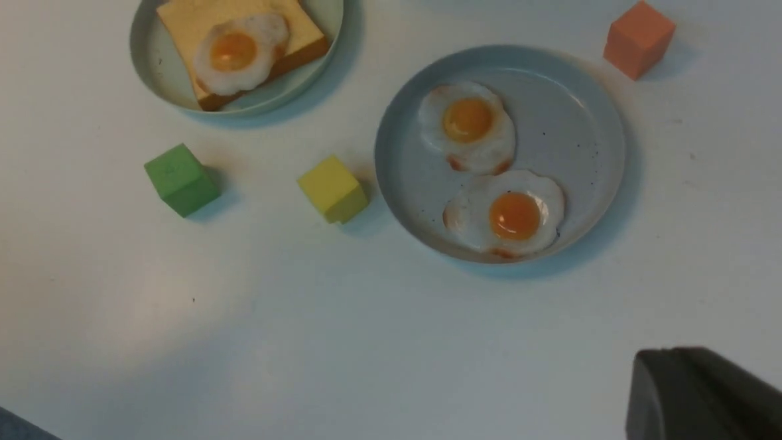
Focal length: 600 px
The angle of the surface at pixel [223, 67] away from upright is 81°.
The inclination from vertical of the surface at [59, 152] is 90°.
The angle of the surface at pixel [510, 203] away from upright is 81°.
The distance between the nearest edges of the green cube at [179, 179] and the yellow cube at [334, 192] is 7 cm.
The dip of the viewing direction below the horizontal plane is 65°.
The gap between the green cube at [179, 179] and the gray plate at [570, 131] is 12 cm.
